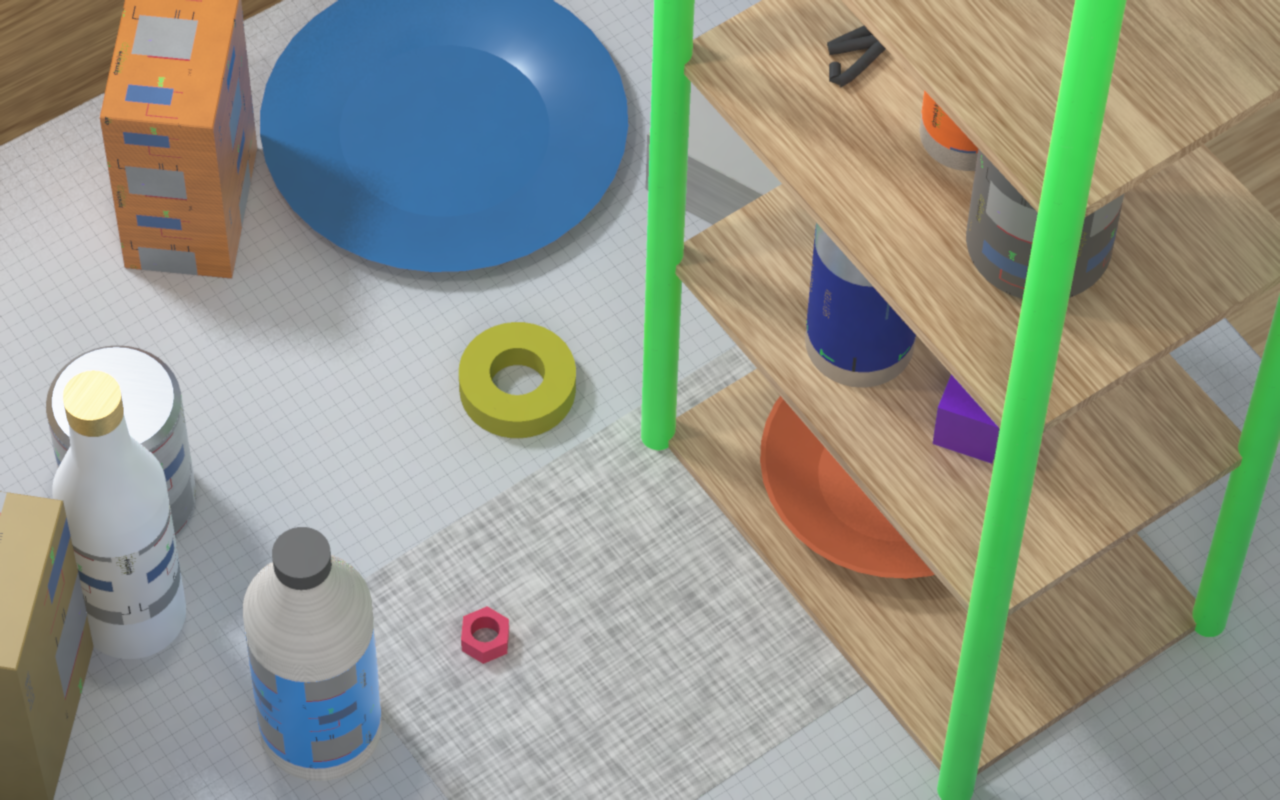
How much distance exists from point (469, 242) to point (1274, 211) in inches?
45.19

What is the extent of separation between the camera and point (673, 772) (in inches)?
87.69

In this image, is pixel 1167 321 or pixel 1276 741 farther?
pixel 1276 741

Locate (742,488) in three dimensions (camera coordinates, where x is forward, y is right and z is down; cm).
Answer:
(231.4, 5.8, 5.0)

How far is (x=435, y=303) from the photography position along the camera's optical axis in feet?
7.830

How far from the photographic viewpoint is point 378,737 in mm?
2231

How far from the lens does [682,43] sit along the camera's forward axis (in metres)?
2.005

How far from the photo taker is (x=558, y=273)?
2399 millimetres

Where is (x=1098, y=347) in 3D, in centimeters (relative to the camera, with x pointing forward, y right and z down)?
(193.8, 21.9, -2.5)

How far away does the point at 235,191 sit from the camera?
2371mm

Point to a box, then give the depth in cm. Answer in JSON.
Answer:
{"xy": [180, 135], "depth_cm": 227.2}

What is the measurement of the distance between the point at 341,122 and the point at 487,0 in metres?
0.122

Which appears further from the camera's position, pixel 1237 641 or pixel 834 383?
pixel 1237 641

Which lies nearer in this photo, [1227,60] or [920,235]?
[1227,60]

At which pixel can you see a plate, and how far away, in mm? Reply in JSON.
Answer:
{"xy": [443, 128], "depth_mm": 2448}

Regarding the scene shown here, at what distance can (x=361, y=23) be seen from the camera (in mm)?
2478

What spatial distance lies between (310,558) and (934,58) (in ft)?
1.527

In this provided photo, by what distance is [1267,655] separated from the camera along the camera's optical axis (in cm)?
227.2

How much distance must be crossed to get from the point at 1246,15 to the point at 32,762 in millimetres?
778
